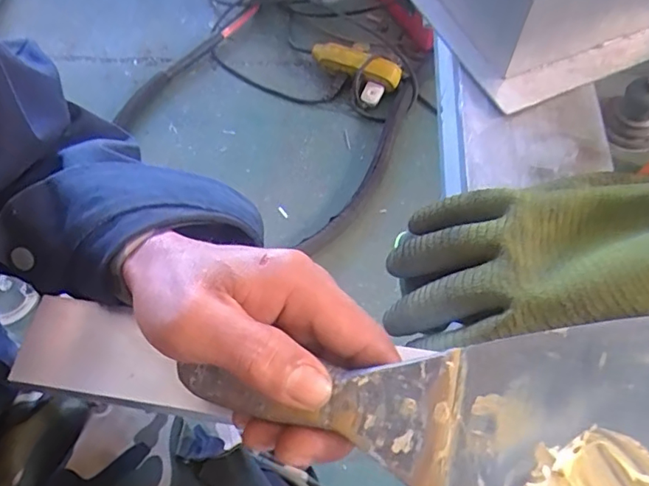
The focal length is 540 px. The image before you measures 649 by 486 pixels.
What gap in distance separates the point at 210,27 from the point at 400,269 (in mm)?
888

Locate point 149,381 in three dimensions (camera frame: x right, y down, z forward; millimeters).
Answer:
(-92, 73, 284)

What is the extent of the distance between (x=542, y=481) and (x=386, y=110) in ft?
2.545

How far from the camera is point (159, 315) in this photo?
22.0cm

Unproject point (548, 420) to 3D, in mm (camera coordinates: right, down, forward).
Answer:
(78, 62, 187)

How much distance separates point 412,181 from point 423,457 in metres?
0.651

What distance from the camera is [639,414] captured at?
0.176 m

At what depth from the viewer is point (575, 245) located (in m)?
0.291

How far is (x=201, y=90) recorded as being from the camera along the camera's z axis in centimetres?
97.8

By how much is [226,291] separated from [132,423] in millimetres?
280

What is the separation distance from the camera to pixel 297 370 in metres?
0.213

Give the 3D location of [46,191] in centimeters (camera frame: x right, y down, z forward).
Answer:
(-15.2, -2.9, 29.6)

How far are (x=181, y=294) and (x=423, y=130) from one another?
73.4 centimetres

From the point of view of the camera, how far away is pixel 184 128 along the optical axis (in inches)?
37.07

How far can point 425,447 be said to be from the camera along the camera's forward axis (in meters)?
0.204

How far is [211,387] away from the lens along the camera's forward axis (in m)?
0.245

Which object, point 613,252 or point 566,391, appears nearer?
point 566,391

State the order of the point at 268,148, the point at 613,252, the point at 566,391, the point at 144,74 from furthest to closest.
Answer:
the point at 144,74, the point at 268,148, the point at 613,252, the point at 566,391

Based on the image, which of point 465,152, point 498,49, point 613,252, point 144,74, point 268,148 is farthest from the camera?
point 144,74

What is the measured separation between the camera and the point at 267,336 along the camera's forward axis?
21.6 cm

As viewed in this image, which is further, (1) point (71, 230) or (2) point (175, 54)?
(2) point (175, 54)

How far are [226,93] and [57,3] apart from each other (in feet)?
1.676

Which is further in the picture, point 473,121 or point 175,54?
point 175,54
